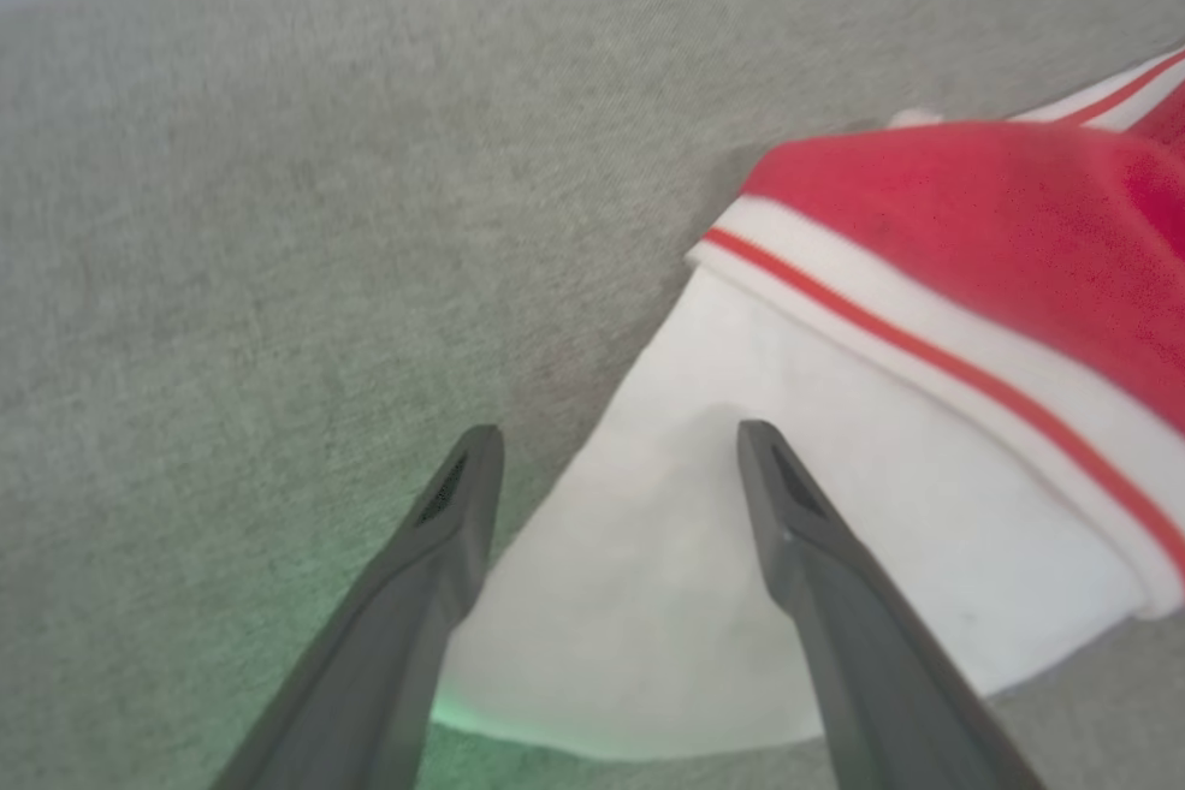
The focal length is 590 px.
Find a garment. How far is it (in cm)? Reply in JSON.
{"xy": [1044, 313], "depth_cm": 12.0}
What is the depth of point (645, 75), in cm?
15.3
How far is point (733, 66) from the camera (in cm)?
15.6
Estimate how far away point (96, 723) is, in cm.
10.4
